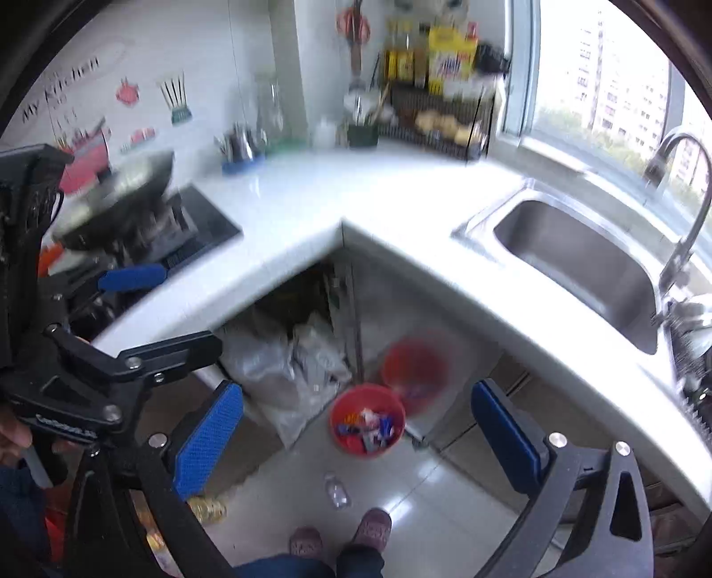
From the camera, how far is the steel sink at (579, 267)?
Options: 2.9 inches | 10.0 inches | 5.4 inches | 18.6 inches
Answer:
18.6 inches
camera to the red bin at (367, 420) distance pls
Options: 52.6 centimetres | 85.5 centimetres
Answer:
85.5 centimetres
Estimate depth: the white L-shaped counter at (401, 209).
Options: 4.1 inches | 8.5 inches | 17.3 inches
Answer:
17.3 inches
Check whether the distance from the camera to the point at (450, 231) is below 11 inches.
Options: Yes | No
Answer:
No
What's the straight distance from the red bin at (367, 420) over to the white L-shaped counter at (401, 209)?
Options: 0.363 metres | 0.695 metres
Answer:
0.695 metres
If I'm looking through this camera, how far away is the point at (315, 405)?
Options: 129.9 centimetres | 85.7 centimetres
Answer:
85.7 centimetres
